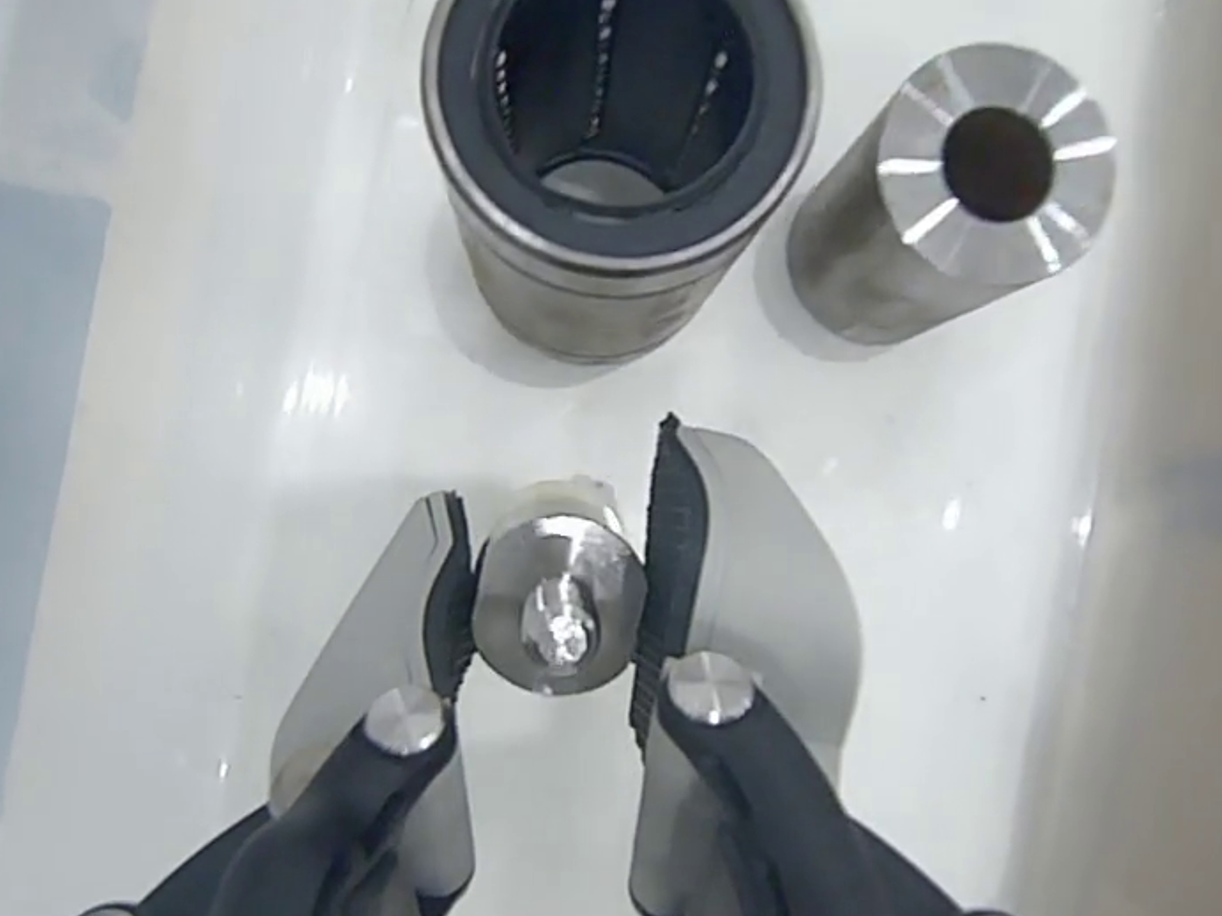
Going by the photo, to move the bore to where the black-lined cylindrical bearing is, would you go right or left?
Left.
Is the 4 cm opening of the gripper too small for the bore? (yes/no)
No.
